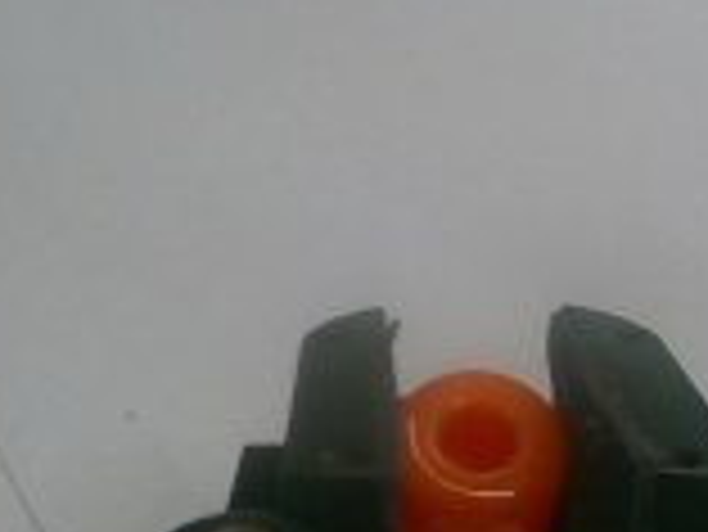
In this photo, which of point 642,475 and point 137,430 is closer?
point 642,475

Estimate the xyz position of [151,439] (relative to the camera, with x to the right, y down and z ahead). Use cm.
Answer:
(-3.4, 2.9, 16.3)

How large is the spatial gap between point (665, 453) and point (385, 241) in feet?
0.412

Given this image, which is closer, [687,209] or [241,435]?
[241,435]

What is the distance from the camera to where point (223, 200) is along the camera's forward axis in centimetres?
20.4

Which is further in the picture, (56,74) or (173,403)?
(56,74)

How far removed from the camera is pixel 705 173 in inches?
8.16

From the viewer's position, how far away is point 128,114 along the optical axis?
22.4 centimetres

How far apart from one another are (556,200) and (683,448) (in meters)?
0.134

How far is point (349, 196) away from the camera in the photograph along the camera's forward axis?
20.4 cm

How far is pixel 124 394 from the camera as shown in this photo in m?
0.170

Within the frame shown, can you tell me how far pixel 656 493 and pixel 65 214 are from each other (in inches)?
6.18

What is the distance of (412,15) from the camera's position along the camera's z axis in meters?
0.250

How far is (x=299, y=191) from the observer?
20.6cm

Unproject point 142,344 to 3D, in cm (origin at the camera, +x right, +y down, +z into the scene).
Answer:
(-3.8, 1.4, 17.8)

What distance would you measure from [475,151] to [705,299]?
0.059m

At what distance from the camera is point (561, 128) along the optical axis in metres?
0.218

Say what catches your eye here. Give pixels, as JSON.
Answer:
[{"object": "orange knobbed stamp", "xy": [475, 453]}]
